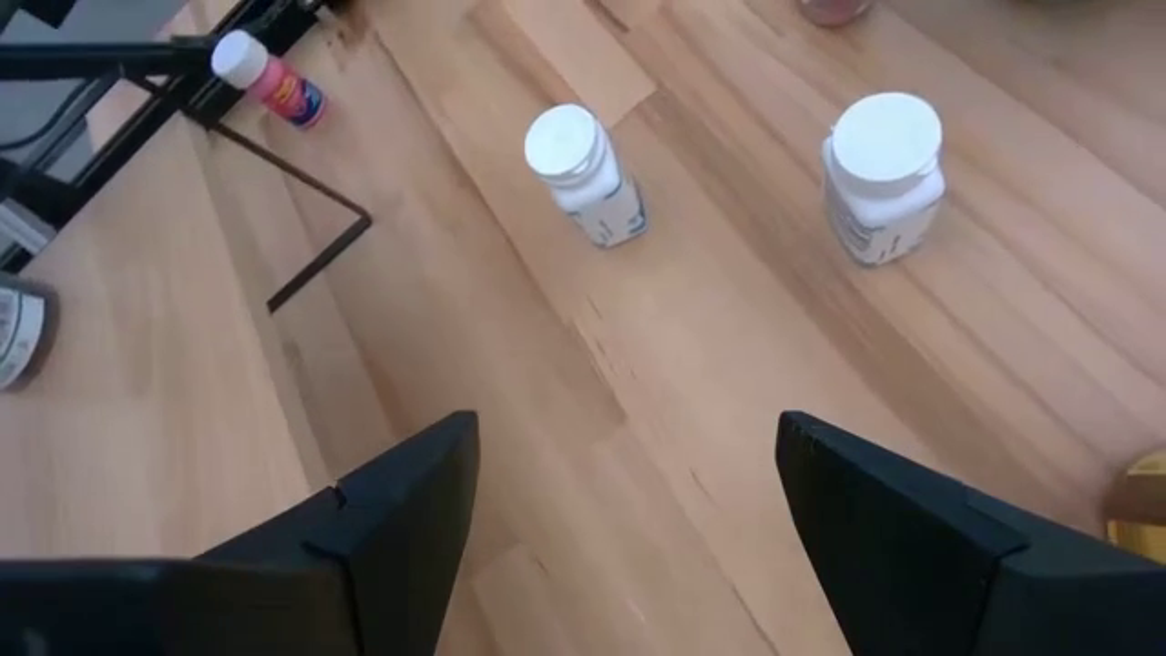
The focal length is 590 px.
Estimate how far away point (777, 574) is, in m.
0.284
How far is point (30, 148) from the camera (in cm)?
54.5
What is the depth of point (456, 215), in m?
0.415
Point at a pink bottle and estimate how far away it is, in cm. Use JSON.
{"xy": [245, 64], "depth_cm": 43.9}
